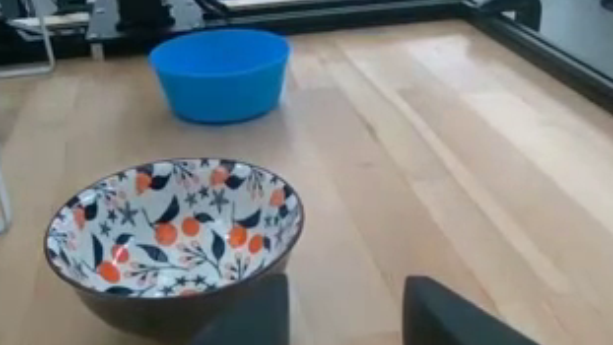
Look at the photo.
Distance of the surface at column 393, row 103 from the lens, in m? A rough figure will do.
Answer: 0.58 metres
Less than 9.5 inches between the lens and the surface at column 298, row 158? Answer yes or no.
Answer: No
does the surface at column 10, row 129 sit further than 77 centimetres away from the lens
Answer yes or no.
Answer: No
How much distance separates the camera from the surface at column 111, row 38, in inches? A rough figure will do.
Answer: 28 inches
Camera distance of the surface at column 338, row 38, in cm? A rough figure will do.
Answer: 75 centimetres
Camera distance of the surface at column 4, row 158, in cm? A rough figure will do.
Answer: 51 centimetres
